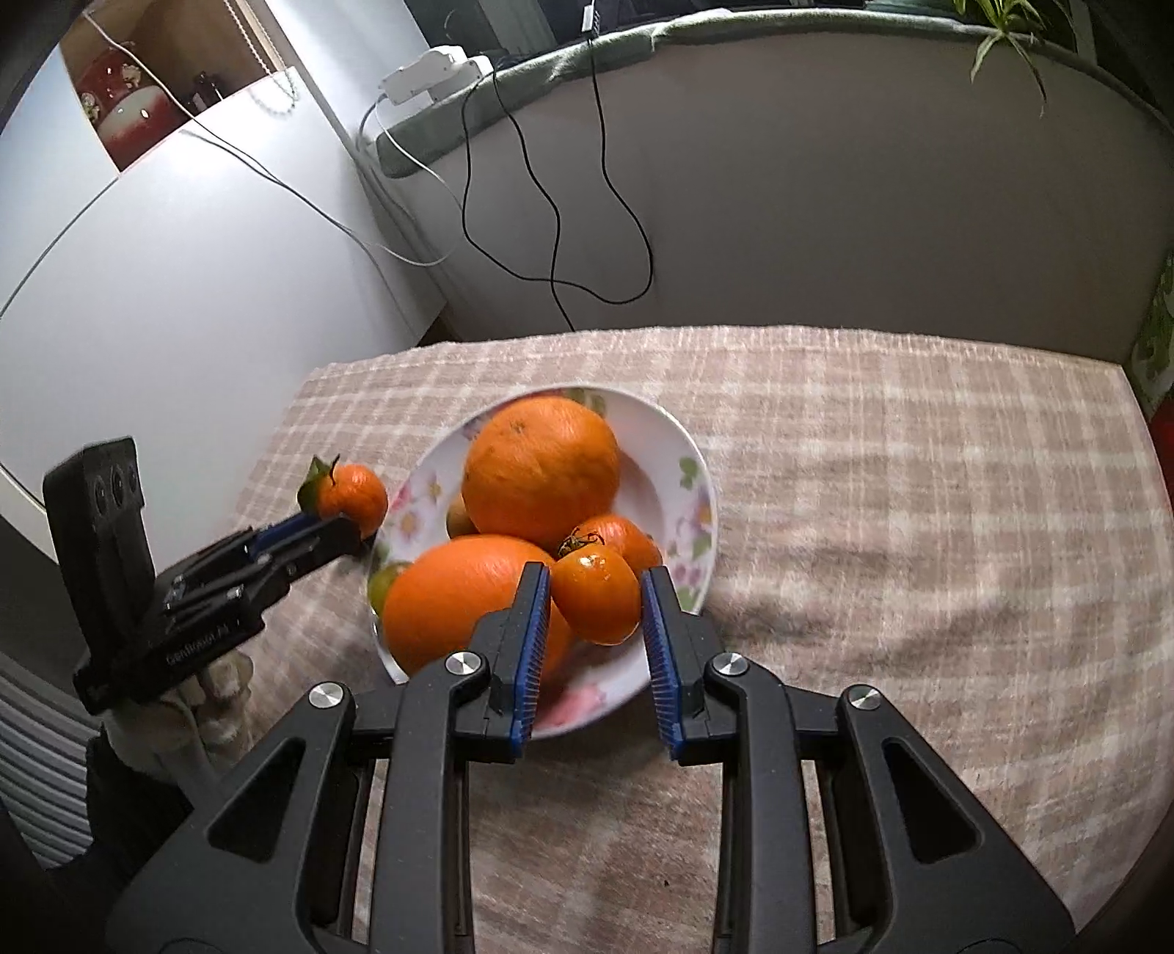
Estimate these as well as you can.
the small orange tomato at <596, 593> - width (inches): 1
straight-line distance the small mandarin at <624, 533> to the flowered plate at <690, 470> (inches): 2
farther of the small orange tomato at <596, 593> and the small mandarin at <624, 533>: small mandarin
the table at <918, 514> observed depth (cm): 17
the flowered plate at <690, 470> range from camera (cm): 19
